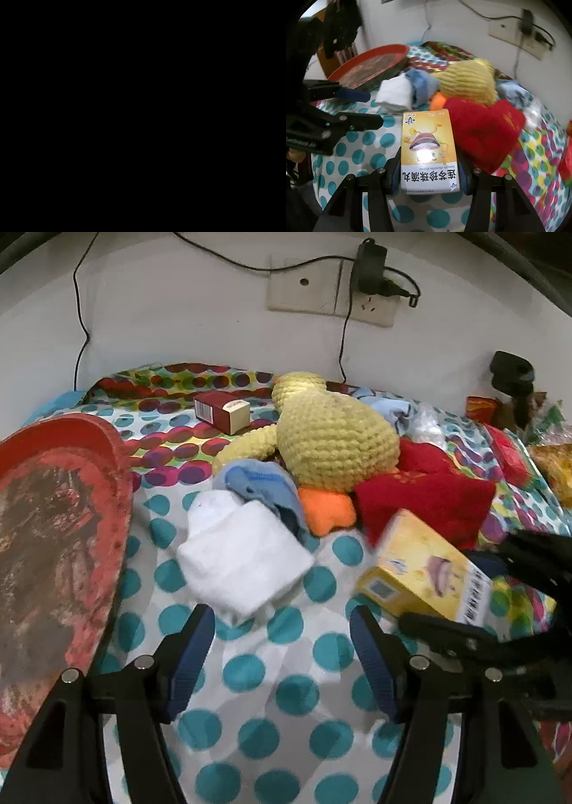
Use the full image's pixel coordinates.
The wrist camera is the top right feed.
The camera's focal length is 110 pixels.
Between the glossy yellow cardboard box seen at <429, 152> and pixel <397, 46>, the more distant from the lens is pixel <397, 46>.
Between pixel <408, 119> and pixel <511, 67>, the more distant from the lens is pixel <511, 67>.
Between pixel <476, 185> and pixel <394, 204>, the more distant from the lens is pixel <394, 204>.
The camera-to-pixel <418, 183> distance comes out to 80 millimetres.
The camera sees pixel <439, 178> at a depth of 81 millimetres.
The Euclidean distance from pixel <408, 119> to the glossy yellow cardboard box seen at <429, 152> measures 42 millimetres.
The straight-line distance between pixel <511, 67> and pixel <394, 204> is 396 millimetres.
